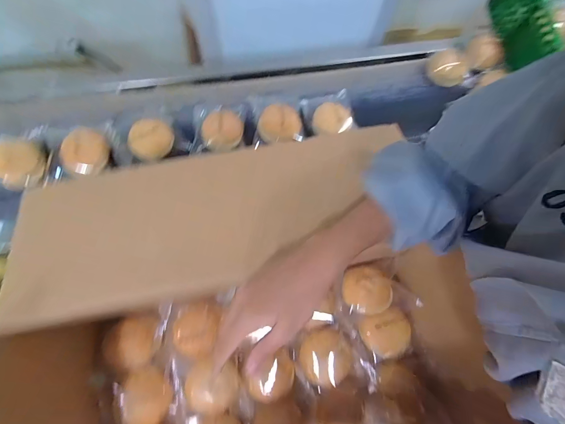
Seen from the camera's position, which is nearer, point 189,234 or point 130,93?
point 189,234

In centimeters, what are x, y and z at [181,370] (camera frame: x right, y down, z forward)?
(-19.0, 29.8, 52.8)

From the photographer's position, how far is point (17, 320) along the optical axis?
34.3cm

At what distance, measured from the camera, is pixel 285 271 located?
26.7cm

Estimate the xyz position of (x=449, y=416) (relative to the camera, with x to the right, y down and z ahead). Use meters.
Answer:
(0.289, 0.353, 0.483)

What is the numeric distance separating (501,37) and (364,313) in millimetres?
825

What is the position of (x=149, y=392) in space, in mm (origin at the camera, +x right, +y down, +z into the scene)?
(-243, 330, 512)

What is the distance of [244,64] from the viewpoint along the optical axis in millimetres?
903

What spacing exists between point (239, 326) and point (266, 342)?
0.03m

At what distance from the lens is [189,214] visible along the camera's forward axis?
38.6cm

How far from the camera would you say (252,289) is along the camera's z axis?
0.26 meters

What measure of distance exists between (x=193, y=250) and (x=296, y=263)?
0.564 feet

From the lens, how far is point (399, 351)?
21.22 inches

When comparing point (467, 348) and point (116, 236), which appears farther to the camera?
point (467, 348)

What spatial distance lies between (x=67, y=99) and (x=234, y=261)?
0.65m

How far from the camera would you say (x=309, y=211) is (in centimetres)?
39.7

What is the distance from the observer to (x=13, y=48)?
51.22 inches

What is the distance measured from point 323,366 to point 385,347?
0.13 metres

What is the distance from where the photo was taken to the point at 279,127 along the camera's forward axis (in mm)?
659

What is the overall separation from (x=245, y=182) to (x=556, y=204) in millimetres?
319

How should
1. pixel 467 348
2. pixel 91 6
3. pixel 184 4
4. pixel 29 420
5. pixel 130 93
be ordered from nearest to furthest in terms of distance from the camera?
pixel 467 348 < pixel 29 420 < pixel 130 93 < pixel 184 4 < pixel 91 6

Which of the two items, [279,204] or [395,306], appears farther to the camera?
[395,306]

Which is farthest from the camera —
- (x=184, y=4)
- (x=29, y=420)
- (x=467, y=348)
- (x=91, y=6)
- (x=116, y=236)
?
(x=91, y=6)
